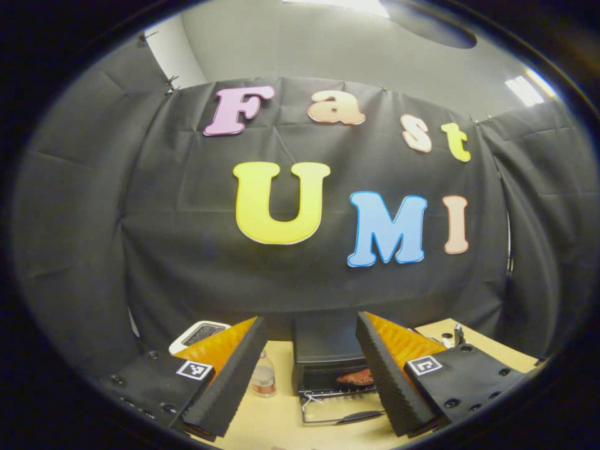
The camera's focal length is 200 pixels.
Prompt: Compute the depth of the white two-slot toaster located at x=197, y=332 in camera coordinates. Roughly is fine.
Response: approximately 46 cm

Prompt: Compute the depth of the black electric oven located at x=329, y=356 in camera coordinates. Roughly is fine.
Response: approximately 36 cm

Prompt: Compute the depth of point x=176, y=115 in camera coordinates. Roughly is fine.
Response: approximately 69 cm

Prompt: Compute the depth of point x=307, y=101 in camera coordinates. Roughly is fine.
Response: approximately 73 cm

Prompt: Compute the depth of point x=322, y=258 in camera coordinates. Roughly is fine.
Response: approximately 70 cm

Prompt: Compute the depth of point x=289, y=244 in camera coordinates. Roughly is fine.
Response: approximately 70 cm

